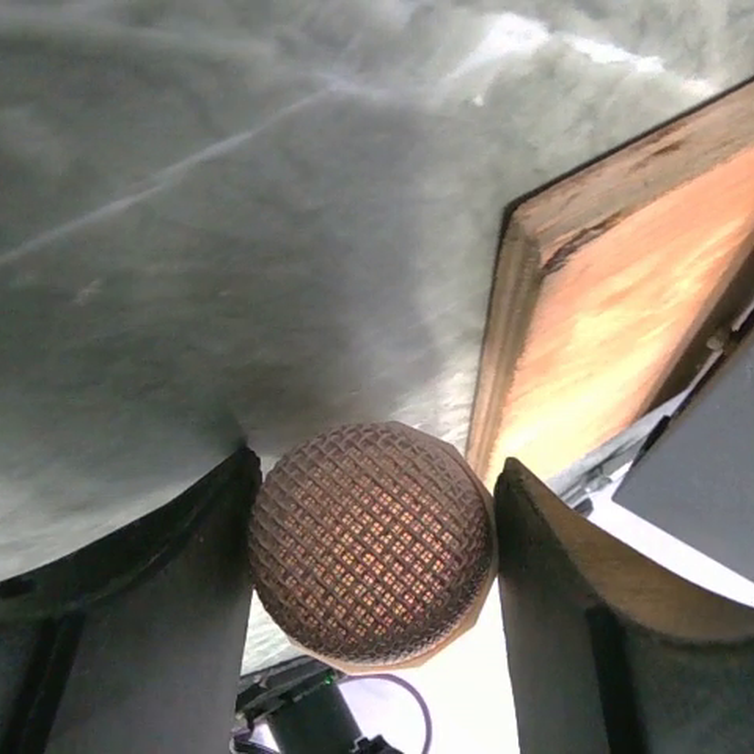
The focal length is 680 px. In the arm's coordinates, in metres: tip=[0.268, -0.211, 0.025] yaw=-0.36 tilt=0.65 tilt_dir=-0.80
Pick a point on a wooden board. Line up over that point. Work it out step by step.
Wooden board: at (630, 242)
Where the gripper would land: (342, 402)
Gap right in the picture ≈ 0.059 m
Gap up in the picture ≈ 0.033 m
Picture right, in the arm's axes = (cos(yaw), sin(yaw)) = (cos(-0.36), sin(-0.36)) = (0.936, -0.352)
Picture up, in the arm's axes = (-sin(yaw), cos(yaw)) = (0.352, 0.936)
Move = gap right × picture right + gap up × picture up = 0.059 × (0.936, -0.352) + 0.033 × (0.352, 0.936) = (0.067, 0.010) m
New position = tip + move = (0.268, -0.211) + (0.067, 0.010) = (0.335, -0.201) m
Length of the move = √(0.067² + 0.010²) = 0.068 m
Lined up to begin with (within 0.02 m)? 0.068 ≥ 0.02, so no
